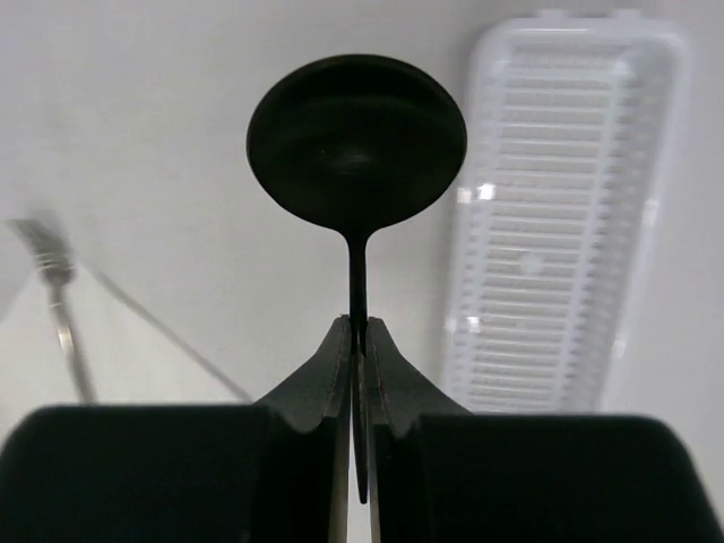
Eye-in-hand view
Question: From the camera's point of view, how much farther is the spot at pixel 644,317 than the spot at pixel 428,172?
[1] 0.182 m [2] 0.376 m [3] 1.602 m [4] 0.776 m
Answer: 1

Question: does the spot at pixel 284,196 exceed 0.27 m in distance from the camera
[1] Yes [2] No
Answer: 2

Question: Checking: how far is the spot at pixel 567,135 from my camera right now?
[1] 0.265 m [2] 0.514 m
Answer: 1

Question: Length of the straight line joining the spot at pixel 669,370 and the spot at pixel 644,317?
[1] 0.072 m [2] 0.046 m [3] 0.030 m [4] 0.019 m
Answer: 2

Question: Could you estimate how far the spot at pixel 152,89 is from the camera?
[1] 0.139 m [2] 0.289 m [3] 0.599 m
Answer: 2

